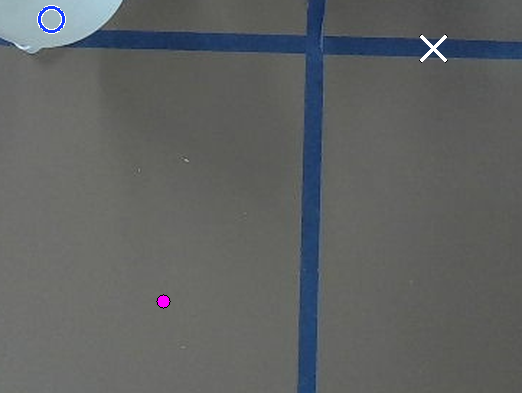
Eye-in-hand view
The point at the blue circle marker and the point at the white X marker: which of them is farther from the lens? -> point at the white X marker
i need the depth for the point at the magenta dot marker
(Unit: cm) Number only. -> 35.8
